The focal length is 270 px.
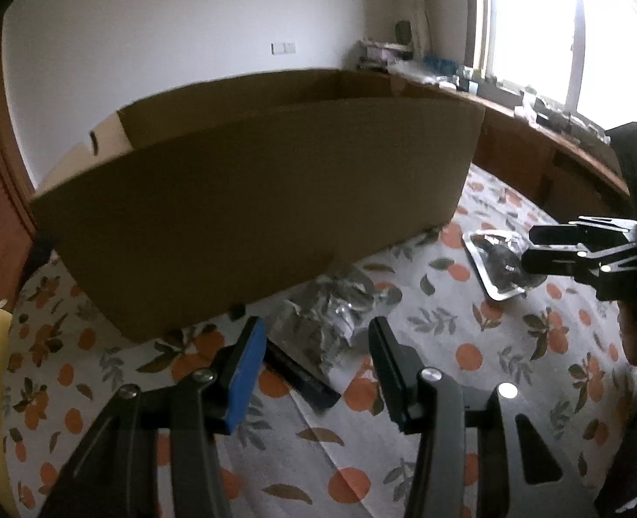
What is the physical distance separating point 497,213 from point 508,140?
1.169m

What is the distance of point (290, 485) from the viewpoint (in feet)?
0.320

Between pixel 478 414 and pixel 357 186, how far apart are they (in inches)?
5.23

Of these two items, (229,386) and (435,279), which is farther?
(435,279)

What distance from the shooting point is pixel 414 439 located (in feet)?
0.373

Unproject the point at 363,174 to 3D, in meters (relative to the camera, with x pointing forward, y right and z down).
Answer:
(0.149, 0.026, -0.050)

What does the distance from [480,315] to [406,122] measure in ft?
0.475

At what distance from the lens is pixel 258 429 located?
0.120 metres

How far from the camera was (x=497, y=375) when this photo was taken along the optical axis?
0.135m

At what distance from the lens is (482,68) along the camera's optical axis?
122.7 cm

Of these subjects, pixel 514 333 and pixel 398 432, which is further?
pixel 514 333

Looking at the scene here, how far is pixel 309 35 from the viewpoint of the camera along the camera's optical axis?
140.3 cm

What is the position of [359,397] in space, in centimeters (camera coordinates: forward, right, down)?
(13.4, 2.3, 7.8)

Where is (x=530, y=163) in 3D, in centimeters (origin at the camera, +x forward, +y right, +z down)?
(93.2, 104.0, -46.3)

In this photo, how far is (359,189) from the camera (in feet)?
0.515

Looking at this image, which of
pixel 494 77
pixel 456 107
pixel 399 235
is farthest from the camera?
pixel 494 77

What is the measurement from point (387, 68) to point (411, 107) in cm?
188.7

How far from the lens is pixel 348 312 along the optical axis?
0.157m

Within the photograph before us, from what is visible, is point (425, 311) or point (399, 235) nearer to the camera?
point (425, 311)

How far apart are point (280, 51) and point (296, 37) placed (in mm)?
163

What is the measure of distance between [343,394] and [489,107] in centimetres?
149.5

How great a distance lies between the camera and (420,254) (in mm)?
218

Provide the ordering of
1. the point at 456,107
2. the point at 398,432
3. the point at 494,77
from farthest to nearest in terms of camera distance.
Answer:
the point at 494,77, the point at 456,107, the point at 398,432
